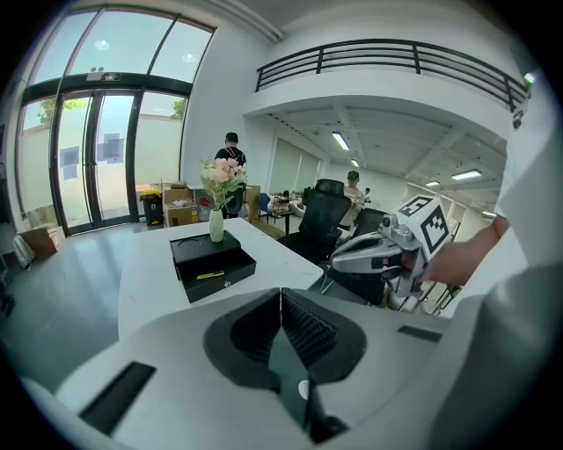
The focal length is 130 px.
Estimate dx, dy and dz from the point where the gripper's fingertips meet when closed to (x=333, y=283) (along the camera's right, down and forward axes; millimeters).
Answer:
(650, 685, 1397)

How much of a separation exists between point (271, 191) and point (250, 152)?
4.547ft

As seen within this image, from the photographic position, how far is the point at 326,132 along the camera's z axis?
3.266 m

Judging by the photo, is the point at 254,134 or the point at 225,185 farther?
the point at 254,134

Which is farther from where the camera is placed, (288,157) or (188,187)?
(288,157)

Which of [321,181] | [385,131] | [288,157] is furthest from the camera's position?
[288,157]

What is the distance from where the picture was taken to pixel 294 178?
15.722 feet

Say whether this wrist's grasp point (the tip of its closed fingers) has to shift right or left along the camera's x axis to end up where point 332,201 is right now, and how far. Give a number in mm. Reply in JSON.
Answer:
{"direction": "right", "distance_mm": 558}

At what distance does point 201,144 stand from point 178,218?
1.559 metres

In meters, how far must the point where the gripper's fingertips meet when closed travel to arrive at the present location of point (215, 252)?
0.406

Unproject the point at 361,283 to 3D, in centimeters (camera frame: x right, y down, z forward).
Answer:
(66.7, 48.9, 94.1)

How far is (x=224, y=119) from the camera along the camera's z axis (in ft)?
7.399

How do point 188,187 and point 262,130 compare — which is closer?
point 188,187

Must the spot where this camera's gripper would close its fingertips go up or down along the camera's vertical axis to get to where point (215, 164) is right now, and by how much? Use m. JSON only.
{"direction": "up", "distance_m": 0.268}

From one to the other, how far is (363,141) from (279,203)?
130.27 inches

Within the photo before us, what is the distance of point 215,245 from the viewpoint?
474 millimetres

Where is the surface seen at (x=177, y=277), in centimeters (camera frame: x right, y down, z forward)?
(-33.6, 17.3, 34.9)

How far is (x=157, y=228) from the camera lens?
1.890 m

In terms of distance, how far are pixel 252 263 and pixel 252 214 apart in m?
3.226

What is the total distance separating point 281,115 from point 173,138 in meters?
2.570

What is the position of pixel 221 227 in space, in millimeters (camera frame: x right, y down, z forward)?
(-229, 11, 485)

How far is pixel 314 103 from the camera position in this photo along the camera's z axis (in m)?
1.671

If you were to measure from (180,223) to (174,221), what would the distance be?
104 mm

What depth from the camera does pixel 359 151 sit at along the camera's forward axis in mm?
3807

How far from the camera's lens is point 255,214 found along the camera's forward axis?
3731 mm

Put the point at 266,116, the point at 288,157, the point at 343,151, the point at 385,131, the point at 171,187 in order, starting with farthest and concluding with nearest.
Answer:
the point at 343,151 > the point at 288,157 > the point at 266,116 > the point at 385,131 > the point at 171,187

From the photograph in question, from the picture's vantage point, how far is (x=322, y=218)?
1.462 metres
